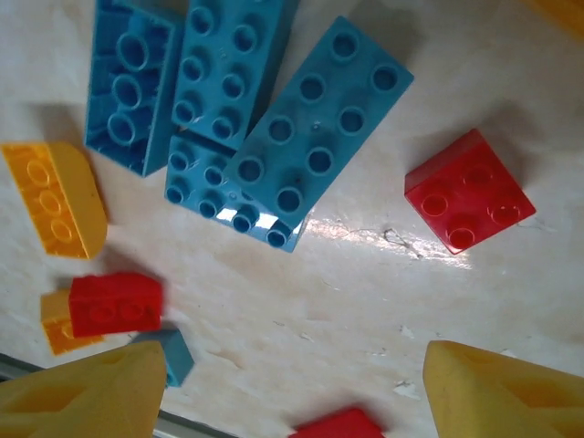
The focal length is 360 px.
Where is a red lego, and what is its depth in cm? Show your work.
Position in the image: (471, 190)
Endpoints: (436, 154), (492, 234)
Size in pixels = √((492 - 436)² + (234 - 154)²) = 98 px
Actual size ≈ 3.5 cm
Distance = focal length × actual size / size in pixels = 360 × 3.5 / 98 = 12.9 cm
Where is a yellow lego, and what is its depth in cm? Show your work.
Position in the image: (59, 200)
Endpoints: (38, 142), (89, 258)
Size in pixels = √((89 - 38)² + (258 - 142)²) = 127 px
Actual size ≈ 6.2 cm
Distance = focal length × actual size / size in pixels = 360 × 6.2 / 127 = 17.6 cm
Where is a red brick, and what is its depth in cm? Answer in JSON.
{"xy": [342, 423], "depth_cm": 21.4}
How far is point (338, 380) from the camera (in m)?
0.212
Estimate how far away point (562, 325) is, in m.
0.156
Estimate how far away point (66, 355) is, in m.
0.291
